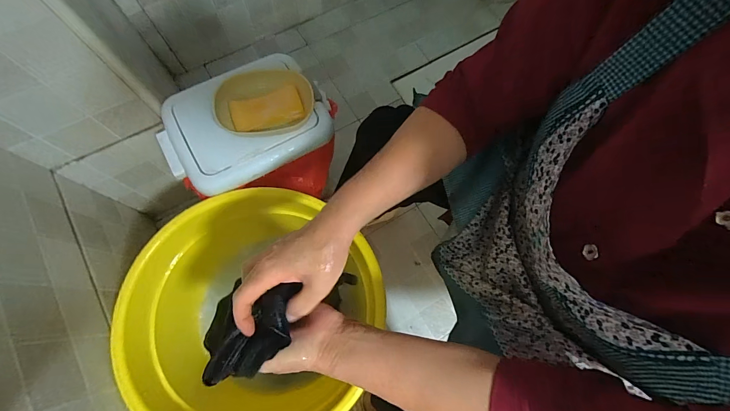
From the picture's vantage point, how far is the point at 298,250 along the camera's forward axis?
0.982ft

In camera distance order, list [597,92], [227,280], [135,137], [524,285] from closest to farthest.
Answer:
[597,92] → [524,285] → [135,137] → [227,280]

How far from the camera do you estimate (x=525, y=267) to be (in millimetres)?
378

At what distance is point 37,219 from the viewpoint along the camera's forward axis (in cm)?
46.6

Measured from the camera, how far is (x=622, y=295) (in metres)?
0.226

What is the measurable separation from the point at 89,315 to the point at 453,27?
1.191 meters

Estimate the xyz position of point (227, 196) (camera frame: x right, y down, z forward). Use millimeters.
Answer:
(-216, -15, 517)

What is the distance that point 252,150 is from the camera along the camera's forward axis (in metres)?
0.515

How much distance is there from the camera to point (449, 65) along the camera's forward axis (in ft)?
3.408

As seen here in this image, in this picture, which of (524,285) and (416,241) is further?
(416,241)

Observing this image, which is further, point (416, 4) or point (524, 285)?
point (416, 4)

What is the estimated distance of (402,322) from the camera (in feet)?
2.588

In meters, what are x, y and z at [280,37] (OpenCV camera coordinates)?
(-0.276, -0.545, 1.066)

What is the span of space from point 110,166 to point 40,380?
39.5 centimetres

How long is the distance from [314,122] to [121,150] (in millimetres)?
368

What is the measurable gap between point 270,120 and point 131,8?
0.550 metres

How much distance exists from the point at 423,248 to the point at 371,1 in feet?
2.888

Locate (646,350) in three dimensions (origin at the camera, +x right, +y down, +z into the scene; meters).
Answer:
(0.189, 0.098, 0.221)

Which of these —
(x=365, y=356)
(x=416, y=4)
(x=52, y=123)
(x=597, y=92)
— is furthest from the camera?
(x=416, y=4)

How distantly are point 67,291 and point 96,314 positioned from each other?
51mm

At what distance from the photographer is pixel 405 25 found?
108.6cm

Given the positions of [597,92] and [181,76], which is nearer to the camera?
[597,92]

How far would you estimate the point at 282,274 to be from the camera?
30.1 centimetres
